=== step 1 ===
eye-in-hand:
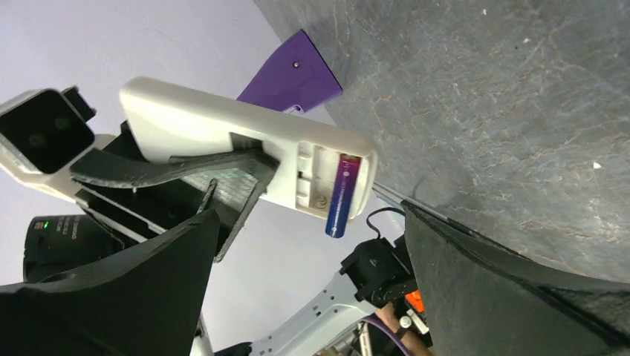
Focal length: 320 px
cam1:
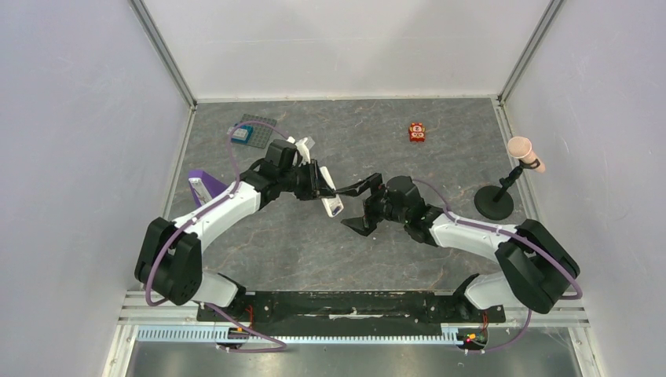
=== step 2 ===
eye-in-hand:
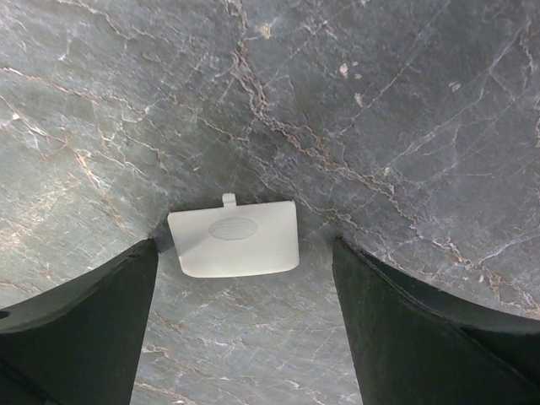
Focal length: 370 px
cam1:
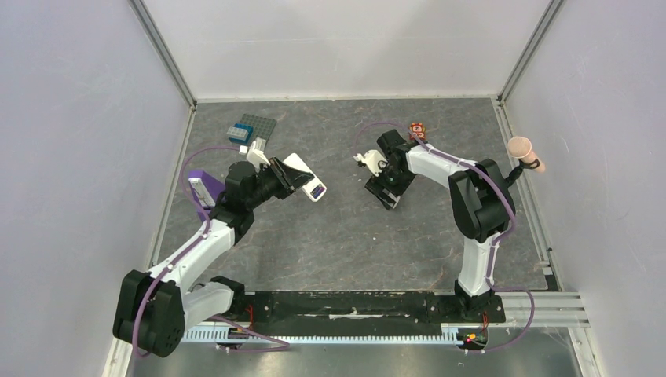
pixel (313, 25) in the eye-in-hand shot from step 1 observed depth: 0.401 m.
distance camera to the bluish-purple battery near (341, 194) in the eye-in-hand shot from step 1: 0.154 m.
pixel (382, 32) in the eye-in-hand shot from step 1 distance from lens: 0.265 m.
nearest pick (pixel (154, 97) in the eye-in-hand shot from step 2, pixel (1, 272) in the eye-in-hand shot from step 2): Pixel (154, 97) in the eye-in-hand shot from step 2.
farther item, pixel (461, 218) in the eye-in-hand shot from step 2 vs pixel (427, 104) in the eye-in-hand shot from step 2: Pixel (461, 218) in the eye-in-hand shot from step 2.
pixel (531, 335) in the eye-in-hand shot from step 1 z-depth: 0.064 m.
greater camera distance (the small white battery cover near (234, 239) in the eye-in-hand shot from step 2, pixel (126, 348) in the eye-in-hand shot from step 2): The small white battery cover near (234, 239) in the eye-in-hand shot from step 2.
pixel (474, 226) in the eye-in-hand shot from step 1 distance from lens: 0.358 m.
